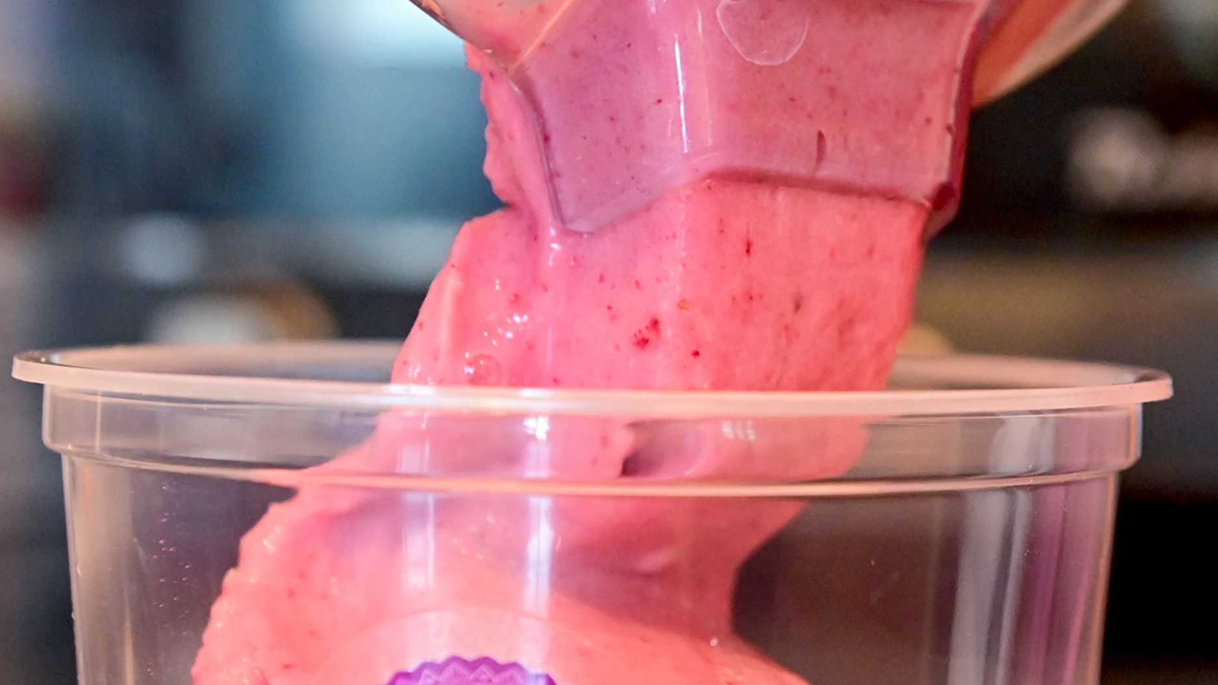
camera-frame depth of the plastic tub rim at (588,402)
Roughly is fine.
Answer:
0.29m
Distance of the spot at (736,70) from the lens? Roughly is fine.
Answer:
0.31m
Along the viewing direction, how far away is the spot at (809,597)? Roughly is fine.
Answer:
0.31m
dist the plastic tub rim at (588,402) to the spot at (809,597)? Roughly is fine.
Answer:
0.04m
